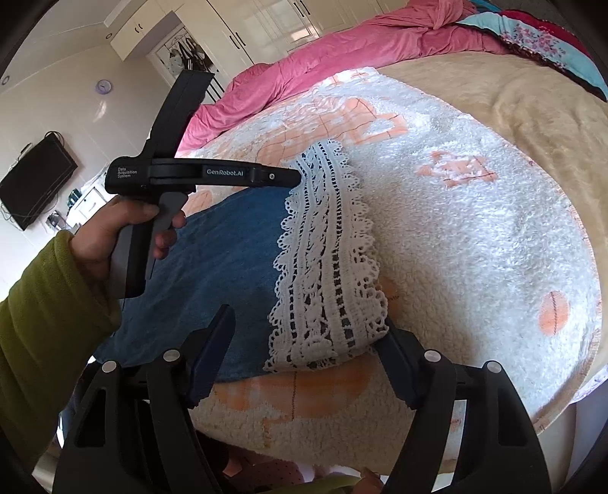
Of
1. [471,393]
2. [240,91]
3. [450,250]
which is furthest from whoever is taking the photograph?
[240,91]

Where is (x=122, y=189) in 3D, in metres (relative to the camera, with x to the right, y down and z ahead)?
(-0.133, -0.044, 0.129)

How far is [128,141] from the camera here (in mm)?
1816

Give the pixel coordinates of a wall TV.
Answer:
[34, 178]

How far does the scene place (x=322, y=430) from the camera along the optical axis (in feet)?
0.319

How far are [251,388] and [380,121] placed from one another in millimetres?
307

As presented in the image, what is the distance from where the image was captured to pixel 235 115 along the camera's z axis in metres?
0.754

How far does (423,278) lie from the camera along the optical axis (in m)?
0.111

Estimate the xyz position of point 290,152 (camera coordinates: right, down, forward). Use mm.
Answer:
(-19, -140, 318)

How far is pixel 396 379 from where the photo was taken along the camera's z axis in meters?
0.071

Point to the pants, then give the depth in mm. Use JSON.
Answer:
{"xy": [227, 266], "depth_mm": 190}

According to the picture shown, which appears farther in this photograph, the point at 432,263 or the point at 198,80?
the point at 198,80

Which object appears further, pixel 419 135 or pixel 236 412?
pixel 419 135

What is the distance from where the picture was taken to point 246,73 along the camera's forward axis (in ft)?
4.207

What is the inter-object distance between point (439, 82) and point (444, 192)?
0.335 metres

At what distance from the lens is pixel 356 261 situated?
0.346 ft

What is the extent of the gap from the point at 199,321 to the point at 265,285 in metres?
0.070

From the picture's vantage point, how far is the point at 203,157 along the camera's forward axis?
63.7cm

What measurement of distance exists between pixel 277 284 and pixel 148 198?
121mm
